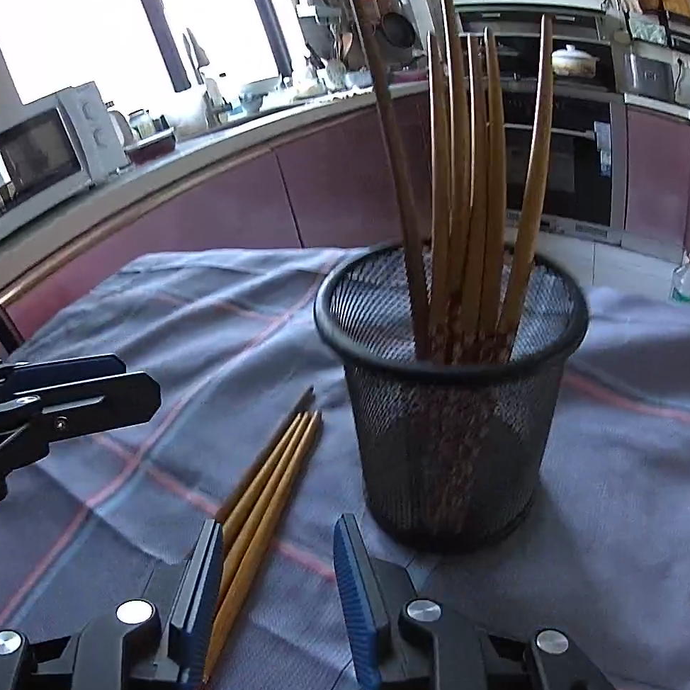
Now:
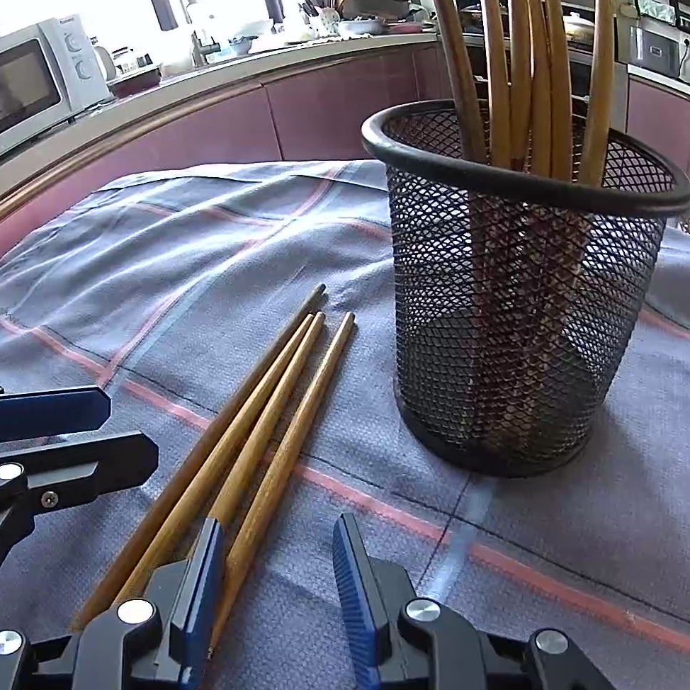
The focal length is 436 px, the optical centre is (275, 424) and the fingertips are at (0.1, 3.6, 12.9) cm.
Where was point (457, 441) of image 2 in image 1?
[404, 527]
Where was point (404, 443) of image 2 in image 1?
[366, 526]
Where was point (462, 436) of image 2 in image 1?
[408, 524]
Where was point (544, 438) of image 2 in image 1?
[478, 522]
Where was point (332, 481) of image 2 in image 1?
[308, 558]
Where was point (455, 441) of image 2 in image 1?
[403, 527]
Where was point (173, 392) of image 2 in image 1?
[188, 481]
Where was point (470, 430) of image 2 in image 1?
[412, 520]
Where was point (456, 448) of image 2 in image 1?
[404, 532]
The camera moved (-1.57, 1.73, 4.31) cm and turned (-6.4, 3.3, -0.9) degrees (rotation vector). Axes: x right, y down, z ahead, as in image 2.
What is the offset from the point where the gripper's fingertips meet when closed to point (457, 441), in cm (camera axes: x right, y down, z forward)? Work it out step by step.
Match in image 1: (404, 527)
Lens distortion: small
Without the rotation = (404, 527) rotated by (6.4, -3.3, 0.9) degrees = (374, 477)
Shift in x = 374 - 457 = -83 px
Pixels from centre = 374 - 275 = 99 px
Depth = (focal length * move right - pixels from centre * move ahead) / shift = (436 * (-1.57) - 99 * 4.31) / (-83) = (-684.52 - 426.69) / (-83) = -1111.21 / (-83) = 13.4 cm
Right of the camera ~ 5.9 cm
Down from the camera ~ 0.6 cm
From the fingertips = (right, down, depth) - fingertips = (5.9, 0.6, 13.4) - (0.1, 3.6, 12.9) = (5.8, -3.0, 0.5) cm
Is that point where the fingertips would close? no
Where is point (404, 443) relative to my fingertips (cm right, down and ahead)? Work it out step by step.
Match in image 1: (366, 526)
Lens distortion: small
Without the rotation = (366, 526) rotated by (6.4, -3.3, 0.9) degrees = (337, 476)
Shift in x = 337 - 404 = -67 px
Pixels from centre = 337 - 275 = 62 px
Depth = (focal length * move right - pixels from centre * move ahead) / shift = (436 * (-1.57) - 62 * 4.31) / (-67) = (-684.52 - 267.22) / (-67) = -951.74 / (-67) = 14.2 cm
Right of the camera = (x - centre x) * depth / focal length = (404 - 275) * 14.2 / 436 = 4.2 cm
Down from the camera = (y - centre y) * depth / focal length = (443 - 424) * 14.2 / 436 = 0.6 cm
From the fingertips = (right, down, depth) - fingertips = (4.2, 0.6, 14.2) - (0.1, 3.6, 12.9) = (4.1, -3.0, 1.3) cm
Is that point where the fingertips would close? no
